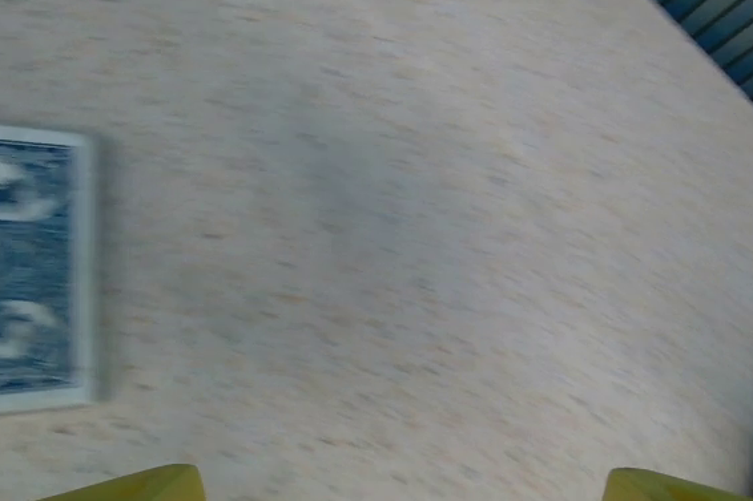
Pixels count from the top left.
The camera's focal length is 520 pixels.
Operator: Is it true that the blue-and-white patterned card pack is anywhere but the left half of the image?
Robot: no
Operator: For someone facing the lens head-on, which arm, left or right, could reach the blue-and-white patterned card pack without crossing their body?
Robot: right
